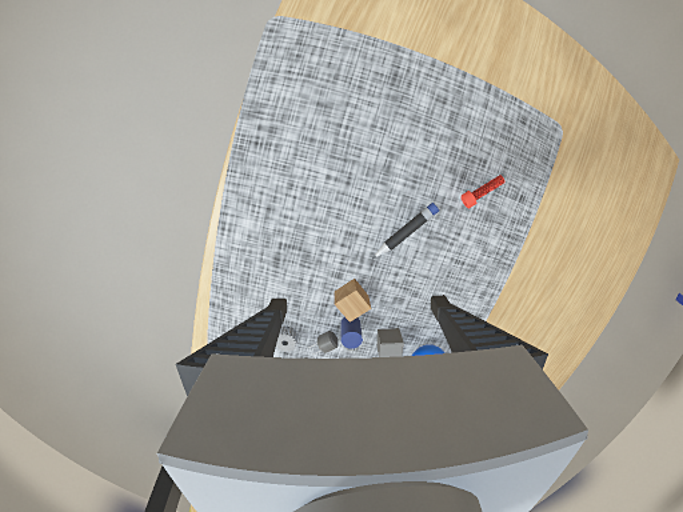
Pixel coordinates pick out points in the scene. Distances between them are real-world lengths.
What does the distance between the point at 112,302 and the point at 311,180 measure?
1.736 metres

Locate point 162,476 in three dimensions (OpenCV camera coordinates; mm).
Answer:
(-1129, 1389, 1362)

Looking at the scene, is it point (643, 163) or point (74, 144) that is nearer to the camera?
point (643, 163)

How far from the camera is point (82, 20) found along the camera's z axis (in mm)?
837

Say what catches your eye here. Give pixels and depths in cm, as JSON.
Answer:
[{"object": "plug", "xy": [324, 343], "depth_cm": 39.5}, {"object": "cylinder", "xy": [351, 332], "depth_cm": 37.3}, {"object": "gear", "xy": [287, 339], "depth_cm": 39.8}, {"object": "marker", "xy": [408, 230], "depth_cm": 35.1}, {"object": "bolt", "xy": [482, 190], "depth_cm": 33.3}, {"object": "block", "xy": [351, 300], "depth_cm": 36.3}]

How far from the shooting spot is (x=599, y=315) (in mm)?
433

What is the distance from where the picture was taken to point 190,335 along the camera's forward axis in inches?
59.91

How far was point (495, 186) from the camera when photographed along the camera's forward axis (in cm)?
33.1

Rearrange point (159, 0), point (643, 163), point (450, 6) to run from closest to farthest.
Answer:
point (450, 6), point (643, 163), point (159, 0)

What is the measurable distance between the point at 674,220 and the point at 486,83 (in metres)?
2.507

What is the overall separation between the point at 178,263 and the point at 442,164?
1.377m

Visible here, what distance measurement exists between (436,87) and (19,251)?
8.321 ft

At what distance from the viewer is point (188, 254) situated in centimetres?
134.1

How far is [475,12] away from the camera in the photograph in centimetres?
26.1

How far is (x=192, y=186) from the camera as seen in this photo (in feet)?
4.006

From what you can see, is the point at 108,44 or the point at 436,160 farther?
the point at 108,44

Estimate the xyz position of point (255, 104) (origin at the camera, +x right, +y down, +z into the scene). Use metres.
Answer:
(-0.095, -0.167, 0.304)

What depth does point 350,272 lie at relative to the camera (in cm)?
38.4
